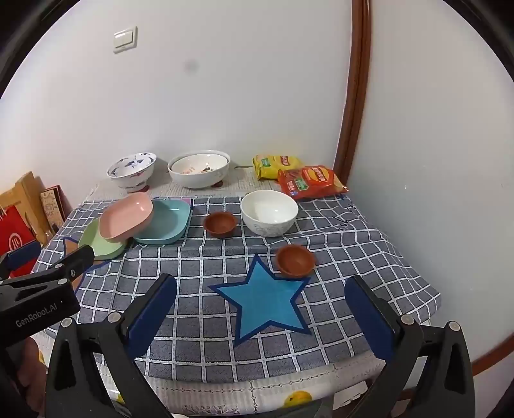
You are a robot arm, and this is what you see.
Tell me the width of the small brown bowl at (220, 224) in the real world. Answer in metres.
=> Roughly 0.070 m
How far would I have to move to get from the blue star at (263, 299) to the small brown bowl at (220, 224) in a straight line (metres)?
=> Roughly 0.197 m
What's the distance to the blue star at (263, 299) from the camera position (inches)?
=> Roughly 12.0 in
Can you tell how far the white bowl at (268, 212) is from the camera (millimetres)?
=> Roughly 461 mm
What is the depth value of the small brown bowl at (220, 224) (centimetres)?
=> Roughly 43.0 cm
